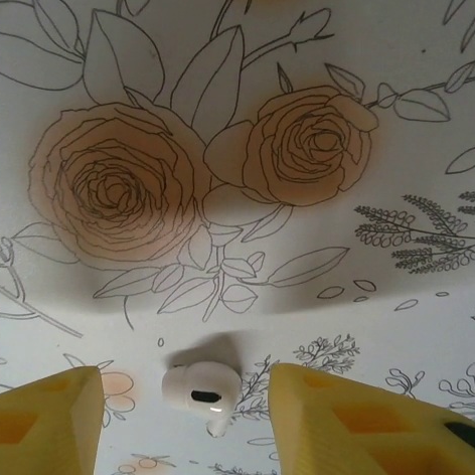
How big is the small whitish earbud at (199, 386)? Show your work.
Physical size ≈ 2.0 cm
Edge pixels: (174, 368), (233, 410)
Size in pixels = sqrt((233 - 174)^2 + (410 - 368)^2) = 72 px
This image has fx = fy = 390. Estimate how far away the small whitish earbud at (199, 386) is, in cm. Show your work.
Distance = focal length * physical size / size in pixels = 390 * 2.0 / 72 = 10.8 cm
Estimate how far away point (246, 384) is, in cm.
12.0
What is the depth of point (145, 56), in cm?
7.2
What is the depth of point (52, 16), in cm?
6.8
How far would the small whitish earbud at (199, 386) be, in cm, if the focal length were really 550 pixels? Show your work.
Distance = focal length * physical size / size in pixels = 550 * 2.0 / 72 = 15.3 cm
